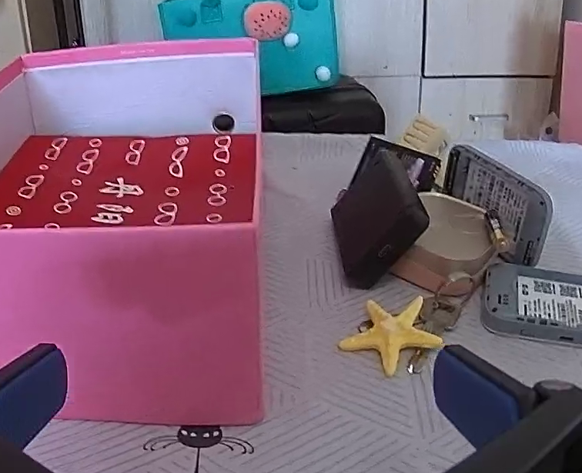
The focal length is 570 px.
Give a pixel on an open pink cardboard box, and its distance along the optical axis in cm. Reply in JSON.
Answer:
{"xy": [82, 295], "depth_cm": 21.5}

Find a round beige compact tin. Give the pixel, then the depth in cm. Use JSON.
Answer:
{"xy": [456, 234], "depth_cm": 35.4}

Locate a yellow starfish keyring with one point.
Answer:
(390, 330)

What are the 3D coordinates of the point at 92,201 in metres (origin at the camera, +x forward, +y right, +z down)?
(0.389, -0.139, -0.025)

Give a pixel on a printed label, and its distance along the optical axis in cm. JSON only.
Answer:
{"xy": [498, 203], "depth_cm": 37.0}

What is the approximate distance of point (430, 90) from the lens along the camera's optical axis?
1.220 m

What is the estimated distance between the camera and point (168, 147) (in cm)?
45.4

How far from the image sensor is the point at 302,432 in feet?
0.852

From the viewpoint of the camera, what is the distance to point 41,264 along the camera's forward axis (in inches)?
8.10

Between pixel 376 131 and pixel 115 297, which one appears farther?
pixel 376 131

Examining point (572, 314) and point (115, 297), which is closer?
point (115, 297)

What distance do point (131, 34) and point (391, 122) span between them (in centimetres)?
59.2

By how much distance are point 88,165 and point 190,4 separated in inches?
22.26

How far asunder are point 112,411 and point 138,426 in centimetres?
1.5

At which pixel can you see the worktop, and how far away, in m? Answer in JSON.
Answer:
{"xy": [390, 434], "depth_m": 0.259}

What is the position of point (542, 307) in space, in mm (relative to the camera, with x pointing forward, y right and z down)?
(322, 152, 43)

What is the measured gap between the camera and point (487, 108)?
1.259 m

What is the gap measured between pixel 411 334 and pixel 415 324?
1.9cm

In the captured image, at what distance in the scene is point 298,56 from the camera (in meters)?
0.970

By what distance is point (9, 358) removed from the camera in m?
0.233

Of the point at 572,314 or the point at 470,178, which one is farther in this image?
the point at 470,178

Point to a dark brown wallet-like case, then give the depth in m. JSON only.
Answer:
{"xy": [379, 226], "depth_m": 0.340}

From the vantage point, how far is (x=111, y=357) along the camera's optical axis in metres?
0.233
